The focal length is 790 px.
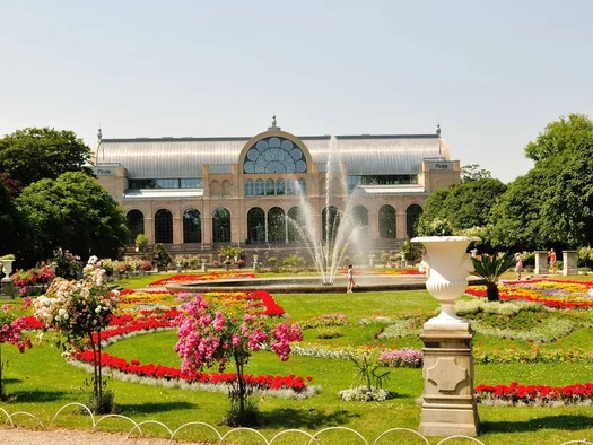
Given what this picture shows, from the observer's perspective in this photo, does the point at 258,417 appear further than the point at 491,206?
No

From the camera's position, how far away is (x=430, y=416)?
8.90 metres

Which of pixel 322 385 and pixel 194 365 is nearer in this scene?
pixel 194 365

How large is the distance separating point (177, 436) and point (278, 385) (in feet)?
8.82

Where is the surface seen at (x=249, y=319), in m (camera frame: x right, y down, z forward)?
(-0.57, 1.16, 9.54)

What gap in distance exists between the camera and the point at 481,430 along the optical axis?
903cm

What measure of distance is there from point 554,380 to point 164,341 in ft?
30.3

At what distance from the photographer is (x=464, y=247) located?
900 centimetres

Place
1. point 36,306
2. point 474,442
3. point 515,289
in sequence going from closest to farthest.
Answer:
1. point 474,442
2. point 36,306
3. point 515,289

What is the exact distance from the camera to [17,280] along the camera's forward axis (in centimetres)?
3234

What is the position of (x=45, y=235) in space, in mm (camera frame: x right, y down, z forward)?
(-14346, 744, 45499)

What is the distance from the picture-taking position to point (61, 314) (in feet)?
33.1

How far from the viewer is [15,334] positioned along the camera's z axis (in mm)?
11423

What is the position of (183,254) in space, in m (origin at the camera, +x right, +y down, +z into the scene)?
(-11.35, 3.24, 79.90)

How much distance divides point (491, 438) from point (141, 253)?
71342 millimetres

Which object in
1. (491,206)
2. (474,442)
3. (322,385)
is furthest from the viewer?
(491,206)

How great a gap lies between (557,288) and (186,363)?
76.9ft

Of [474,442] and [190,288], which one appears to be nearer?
[474,442]

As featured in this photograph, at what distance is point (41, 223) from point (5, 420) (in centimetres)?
3752

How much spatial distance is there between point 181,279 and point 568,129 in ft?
137

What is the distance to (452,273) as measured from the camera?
29.5 ft

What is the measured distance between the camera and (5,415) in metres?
10.5

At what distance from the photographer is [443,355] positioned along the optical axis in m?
8.90
